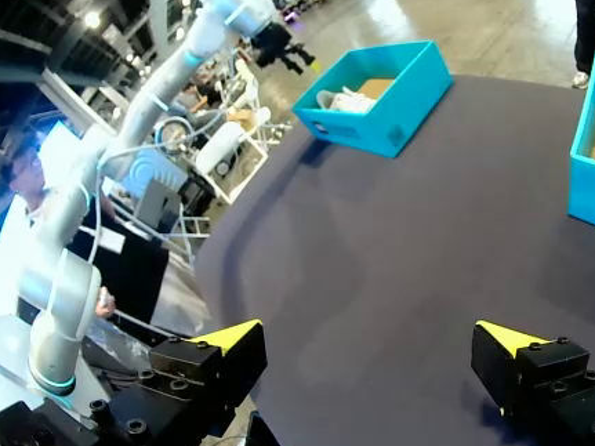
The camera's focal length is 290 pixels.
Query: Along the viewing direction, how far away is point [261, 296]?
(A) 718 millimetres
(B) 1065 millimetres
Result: (A) 718 millimetres
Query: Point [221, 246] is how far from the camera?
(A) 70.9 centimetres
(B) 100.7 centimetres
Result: (B) 100.7 centimetres
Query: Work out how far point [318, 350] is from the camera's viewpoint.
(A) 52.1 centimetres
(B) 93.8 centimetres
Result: (A) 52.1 centimetres
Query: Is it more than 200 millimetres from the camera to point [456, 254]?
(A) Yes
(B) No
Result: (A) Yes
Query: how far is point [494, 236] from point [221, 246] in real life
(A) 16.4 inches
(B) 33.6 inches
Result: (B) 33.6 inches
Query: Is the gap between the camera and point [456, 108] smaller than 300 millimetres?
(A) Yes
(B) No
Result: (B) No
